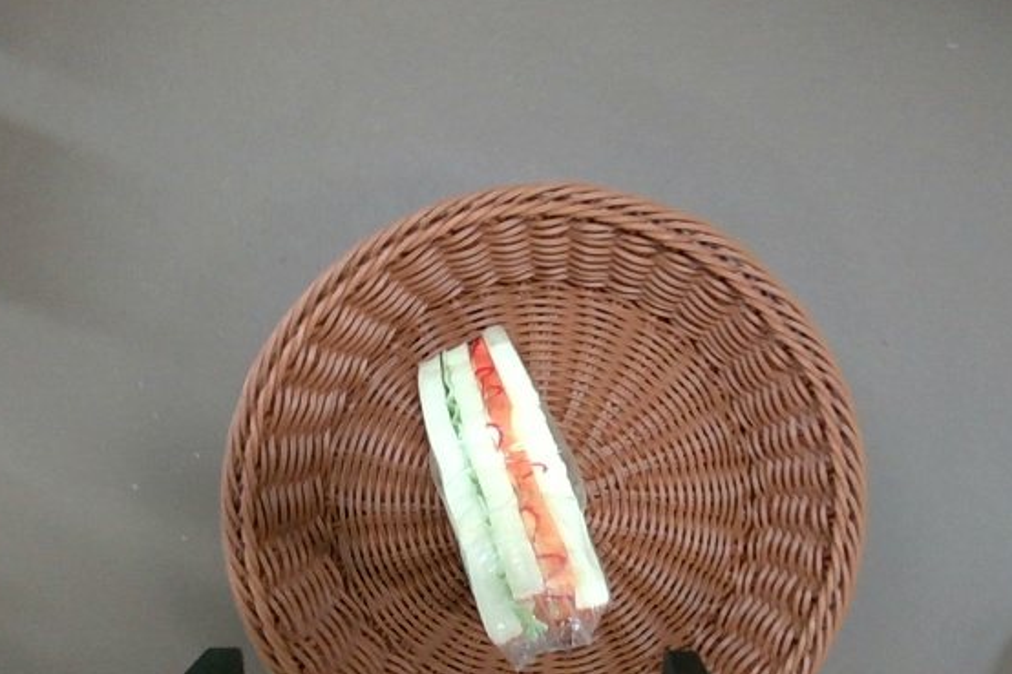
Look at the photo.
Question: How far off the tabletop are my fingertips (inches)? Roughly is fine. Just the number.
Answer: 8

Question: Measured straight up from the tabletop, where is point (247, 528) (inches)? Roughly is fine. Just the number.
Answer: 2

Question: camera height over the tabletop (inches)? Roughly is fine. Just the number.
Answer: 15

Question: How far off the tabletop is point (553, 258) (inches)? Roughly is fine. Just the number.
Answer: 1

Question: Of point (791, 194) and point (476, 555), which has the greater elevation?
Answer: point (476, 555)

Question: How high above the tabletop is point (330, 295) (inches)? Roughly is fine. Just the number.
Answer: 2

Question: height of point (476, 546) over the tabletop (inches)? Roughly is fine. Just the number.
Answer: 4

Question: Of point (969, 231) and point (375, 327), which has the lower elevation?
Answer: point (969, 231)

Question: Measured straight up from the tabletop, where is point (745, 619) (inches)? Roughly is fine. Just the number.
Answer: 1

